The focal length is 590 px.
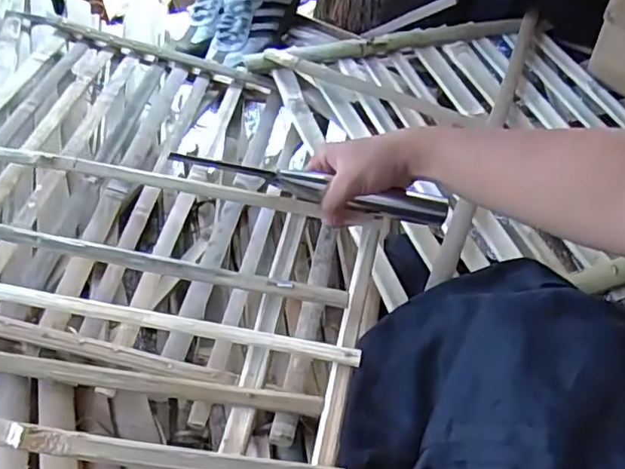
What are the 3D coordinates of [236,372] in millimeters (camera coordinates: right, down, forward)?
(-69, 125, 533)

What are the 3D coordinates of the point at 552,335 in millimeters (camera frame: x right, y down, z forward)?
(180, 76, 440)

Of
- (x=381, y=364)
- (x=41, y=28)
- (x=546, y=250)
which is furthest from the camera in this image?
(x=41, y=28)

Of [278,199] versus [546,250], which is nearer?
[278,199]

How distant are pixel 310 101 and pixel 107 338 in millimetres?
439

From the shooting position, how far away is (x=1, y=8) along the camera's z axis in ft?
2.854

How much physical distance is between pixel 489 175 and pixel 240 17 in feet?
2.068

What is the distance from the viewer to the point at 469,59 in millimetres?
910

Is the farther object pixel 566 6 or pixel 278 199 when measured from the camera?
pixel 566 6

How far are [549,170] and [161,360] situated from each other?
0.364 metres

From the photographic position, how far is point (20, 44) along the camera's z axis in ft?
2.695

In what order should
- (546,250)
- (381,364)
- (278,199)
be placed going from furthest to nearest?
(546,250) → (278,199) → (381,364)

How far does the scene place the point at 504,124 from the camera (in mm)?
812

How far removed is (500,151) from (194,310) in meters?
0.327

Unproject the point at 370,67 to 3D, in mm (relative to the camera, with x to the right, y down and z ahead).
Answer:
(84, -239, 863)

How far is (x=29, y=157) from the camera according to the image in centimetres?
57.2

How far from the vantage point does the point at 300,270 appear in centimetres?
65.8

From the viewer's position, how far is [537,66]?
92.9 cm

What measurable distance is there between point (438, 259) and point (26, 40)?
2.109ft

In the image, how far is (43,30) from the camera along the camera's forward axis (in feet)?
2.743

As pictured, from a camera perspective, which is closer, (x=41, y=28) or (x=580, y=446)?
(x=580, y=446)

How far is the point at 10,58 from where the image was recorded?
791 millimetres

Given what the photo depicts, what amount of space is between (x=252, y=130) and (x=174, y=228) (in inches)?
13.32
